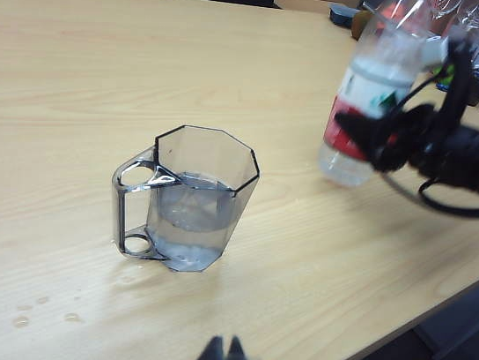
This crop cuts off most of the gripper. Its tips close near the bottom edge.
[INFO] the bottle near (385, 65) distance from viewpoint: 39.5 centimetres.
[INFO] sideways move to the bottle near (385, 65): Right: 12.5 centimetres.
